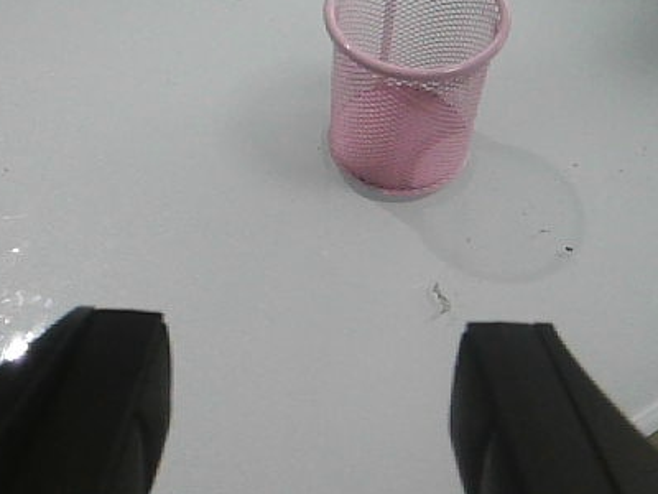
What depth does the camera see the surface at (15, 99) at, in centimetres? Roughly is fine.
About 48 cm from the camera.
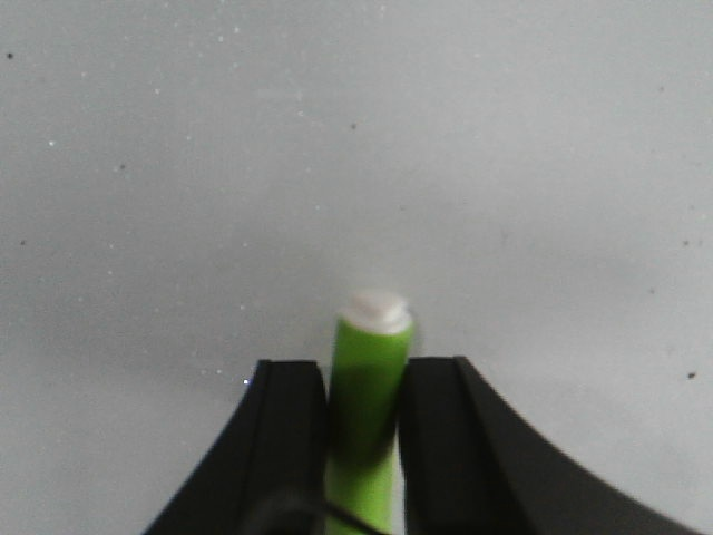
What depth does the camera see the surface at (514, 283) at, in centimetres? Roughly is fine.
About 13 cm from the camera.
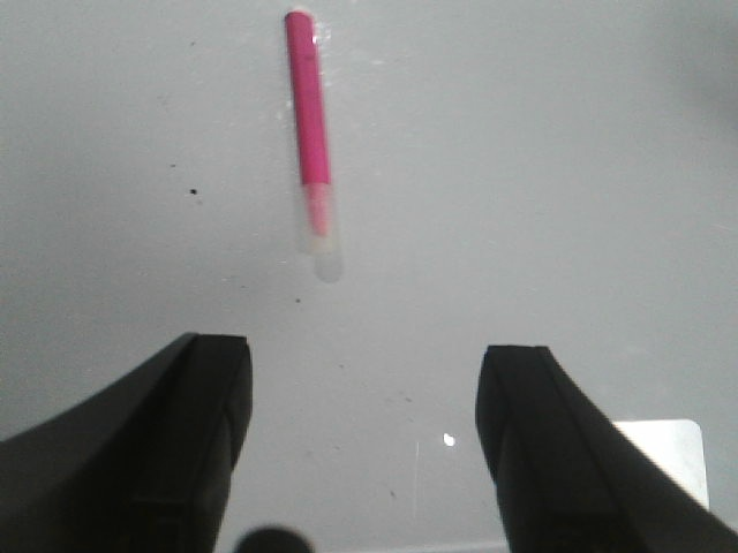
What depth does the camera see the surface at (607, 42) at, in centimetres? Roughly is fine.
About 31 cm from the camera.
